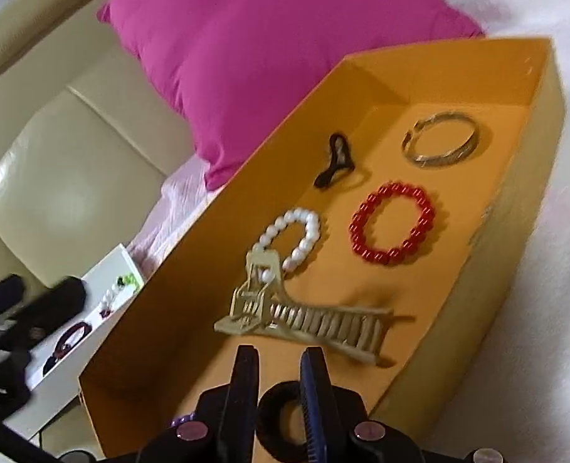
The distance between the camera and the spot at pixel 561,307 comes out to 14.8 cm.
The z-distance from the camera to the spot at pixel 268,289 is 20.2 cm.
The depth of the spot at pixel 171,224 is 43.8 cm.
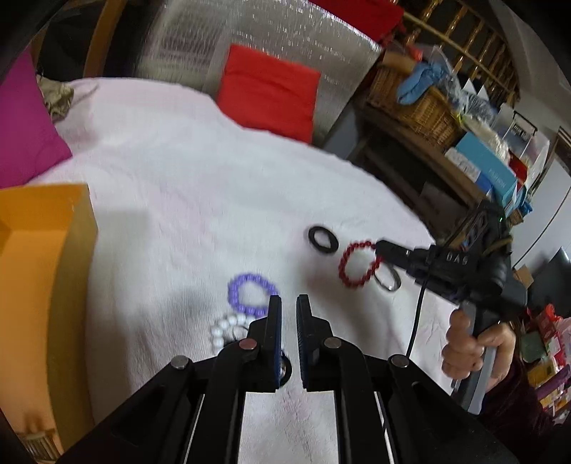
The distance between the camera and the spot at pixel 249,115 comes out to 63.3 cm.
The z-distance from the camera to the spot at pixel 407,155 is 98.3 cm.
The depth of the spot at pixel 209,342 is 16.2 cm.
